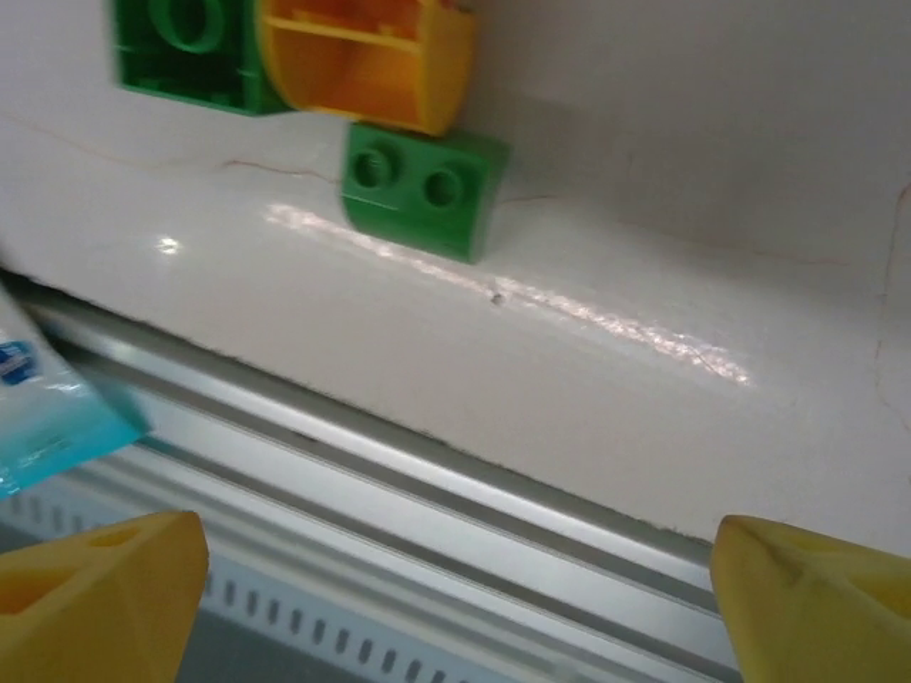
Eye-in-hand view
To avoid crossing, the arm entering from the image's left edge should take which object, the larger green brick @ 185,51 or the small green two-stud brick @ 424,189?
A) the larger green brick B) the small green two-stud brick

A) the larger green brick

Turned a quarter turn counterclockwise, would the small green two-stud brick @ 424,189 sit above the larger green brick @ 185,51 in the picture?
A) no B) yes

B) yes

